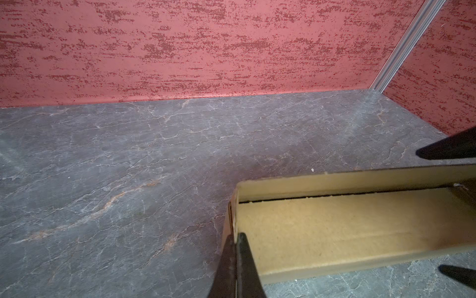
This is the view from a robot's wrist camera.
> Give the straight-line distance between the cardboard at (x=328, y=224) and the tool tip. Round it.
Around 0.06 m, I'd say.
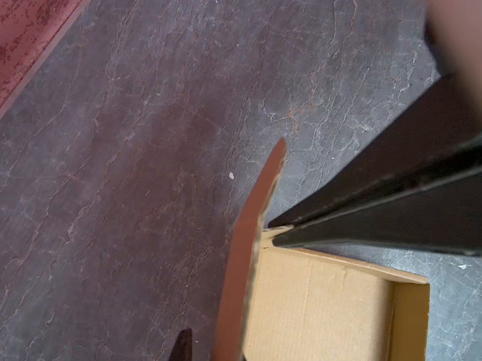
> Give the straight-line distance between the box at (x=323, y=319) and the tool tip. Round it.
Around 0.20 m, I'd say.
